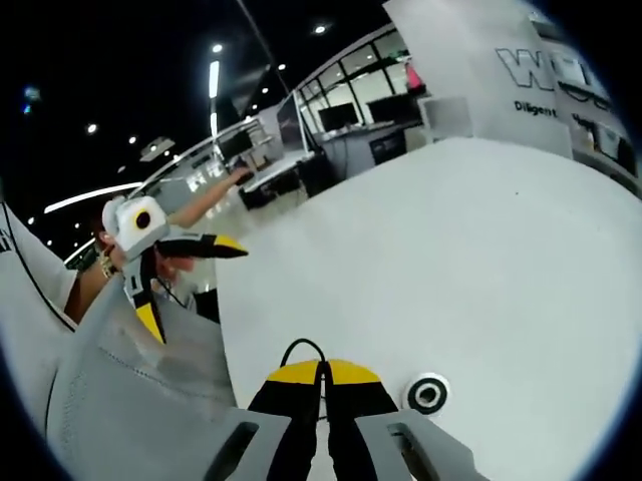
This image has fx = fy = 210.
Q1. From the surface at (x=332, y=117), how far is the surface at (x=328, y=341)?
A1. 281 cm

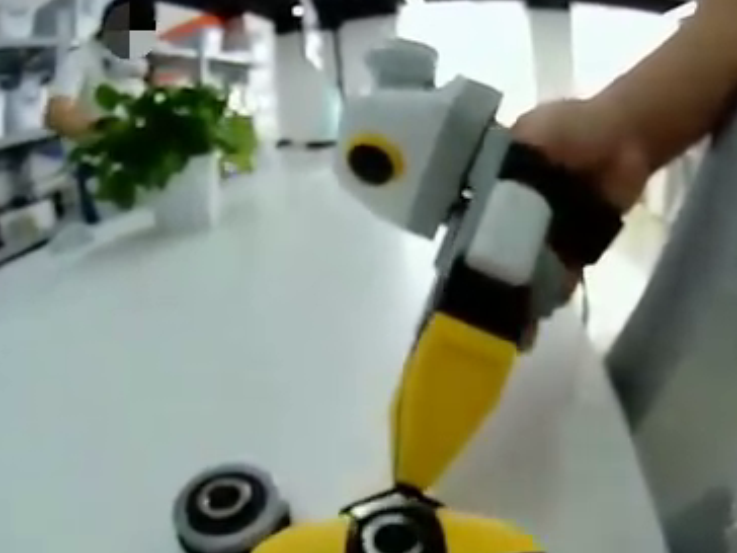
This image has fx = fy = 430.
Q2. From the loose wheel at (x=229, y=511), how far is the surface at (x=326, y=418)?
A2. 8 cm

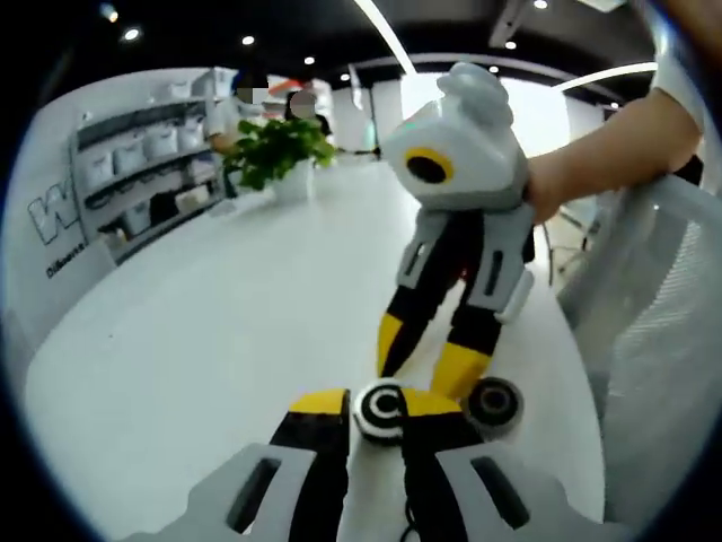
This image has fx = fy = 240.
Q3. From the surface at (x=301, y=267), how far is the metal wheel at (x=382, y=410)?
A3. 25 cm

